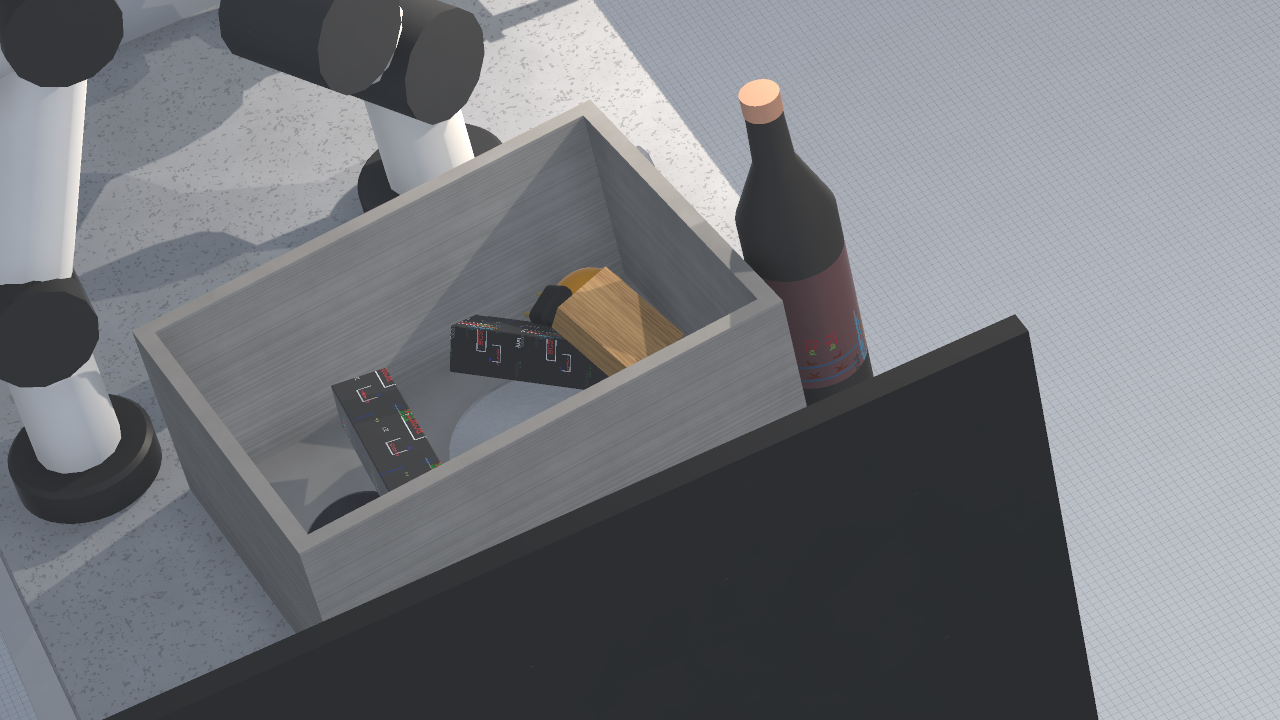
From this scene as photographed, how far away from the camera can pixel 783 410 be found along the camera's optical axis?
3275 mm

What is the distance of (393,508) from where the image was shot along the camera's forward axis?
10.291 feet

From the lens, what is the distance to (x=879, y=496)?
117.53 inches

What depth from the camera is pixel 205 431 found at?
323.7cm

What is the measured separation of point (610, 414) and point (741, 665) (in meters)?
0.252

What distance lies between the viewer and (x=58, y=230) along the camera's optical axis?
3.284m

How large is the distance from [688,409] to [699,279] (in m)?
0.145

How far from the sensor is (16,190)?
3255 mm

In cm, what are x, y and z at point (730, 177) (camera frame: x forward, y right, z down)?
(495.8, 10.2, -20.5)

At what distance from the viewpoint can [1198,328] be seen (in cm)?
463.6

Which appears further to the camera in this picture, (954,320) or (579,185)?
(954,320)

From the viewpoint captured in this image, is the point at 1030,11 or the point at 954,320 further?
the point at 1030,11

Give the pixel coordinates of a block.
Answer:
[613,324]

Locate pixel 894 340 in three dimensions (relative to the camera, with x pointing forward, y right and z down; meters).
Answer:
(4.712, 0.271, -0.021)

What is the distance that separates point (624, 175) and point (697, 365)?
0.778ft

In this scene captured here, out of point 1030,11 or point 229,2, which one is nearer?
point 229,2

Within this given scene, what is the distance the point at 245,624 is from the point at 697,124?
1.816 meters

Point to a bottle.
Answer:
[800,250]

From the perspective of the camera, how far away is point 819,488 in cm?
295.8
